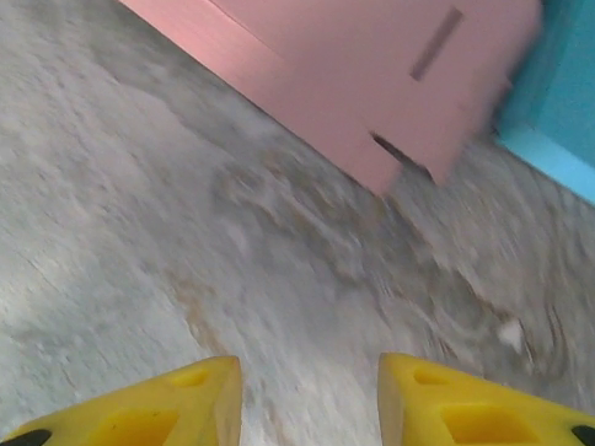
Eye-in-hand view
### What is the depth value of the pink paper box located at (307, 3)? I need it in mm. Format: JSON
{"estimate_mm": 258}

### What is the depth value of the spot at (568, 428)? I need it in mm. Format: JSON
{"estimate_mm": 63}

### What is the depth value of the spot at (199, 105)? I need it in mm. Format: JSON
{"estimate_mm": 251}

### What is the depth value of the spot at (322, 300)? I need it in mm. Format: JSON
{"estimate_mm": 280}

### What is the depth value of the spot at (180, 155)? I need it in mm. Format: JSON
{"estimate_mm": 249}

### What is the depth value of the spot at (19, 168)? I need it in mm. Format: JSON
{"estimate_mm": 224}

